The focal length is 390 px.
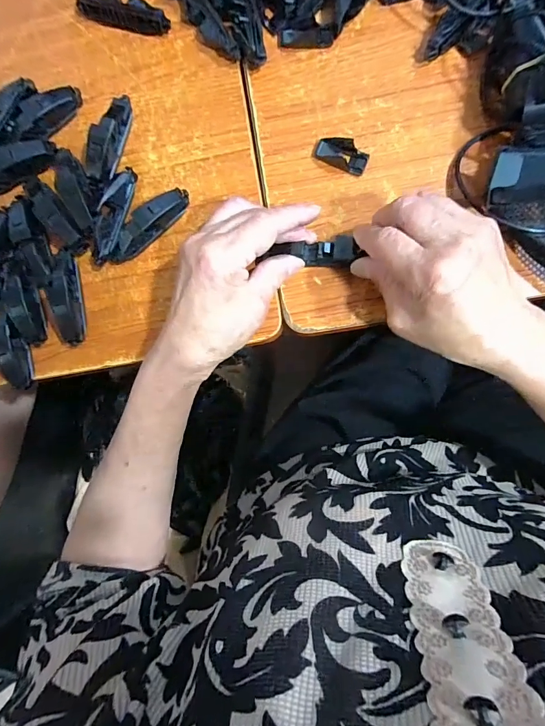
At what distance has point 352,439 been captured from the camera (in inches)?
14.99

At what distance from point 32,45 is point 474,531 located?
0.525 metres

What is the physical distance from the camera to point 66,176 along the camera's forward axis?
0.327 meters

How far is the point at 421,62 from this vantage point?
311 millimetres

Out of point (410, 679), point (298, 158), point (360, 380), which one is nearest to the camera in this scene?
point (410, 679)

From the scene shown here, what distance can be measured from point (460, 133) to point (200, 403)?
630 mm

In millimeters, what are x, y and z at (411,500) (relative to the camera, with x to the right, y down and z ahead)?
(92, 91, 258)

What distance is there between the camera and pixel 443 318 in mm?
237

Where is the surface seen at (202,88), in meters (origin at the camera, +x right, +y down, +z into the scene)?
(-0.059, -0.234, 0.329)

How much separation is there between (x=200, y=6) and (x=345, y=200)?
19.6 cm

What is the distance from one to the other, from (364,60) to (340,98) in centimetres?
3.6

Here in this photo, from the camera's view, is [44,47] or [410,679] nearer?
[410,679]

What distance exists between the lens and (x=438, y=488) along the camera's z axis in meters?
0.270

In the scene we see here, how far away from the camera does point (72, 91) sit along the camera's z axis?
331mm

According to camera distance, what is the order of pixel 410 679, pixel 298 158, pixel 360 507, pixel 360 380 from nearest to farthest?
pixel 410 679 → pixel 360 507 → pixel 298 158 → pixel 360 380

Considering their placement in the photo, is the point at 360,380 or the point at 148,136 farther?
the point at 360,380

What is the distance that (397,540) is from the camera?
0.753ft

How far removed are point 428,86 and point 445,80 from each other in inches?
0.53

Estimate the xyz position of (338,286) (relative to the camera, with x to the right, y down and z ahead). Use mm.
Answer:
(53, -61, 310)

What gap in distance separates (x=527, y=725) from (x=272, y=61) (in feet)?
1.407

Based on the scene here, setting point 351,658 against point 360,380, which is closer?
point 351,658

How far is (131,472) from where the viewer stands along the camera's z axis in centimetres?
28.6

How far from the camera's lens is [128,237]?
32.1 cm
